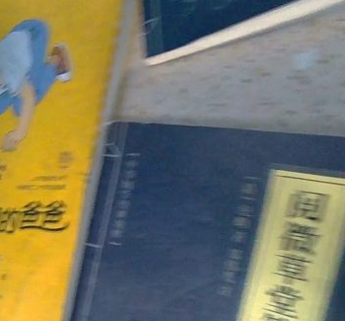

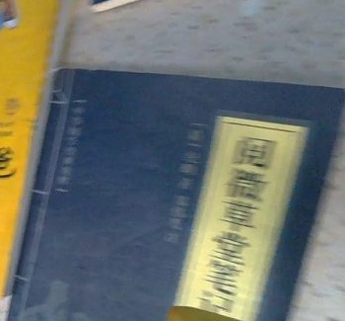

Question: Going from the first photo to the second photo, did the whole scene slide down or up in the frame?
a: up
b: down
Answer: a

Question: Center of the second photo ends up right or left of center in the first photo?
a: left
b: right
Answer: b

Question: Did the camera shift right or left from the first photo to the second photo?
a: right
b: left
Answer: a

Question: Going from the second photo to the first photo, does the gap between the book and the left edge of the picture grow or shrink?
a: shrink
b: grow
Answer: b

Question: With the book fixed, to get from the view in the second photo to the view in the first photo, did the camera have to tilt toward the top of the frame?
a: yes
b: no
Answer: a

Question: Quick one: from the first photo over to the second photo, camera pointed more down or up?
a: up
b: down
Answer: b

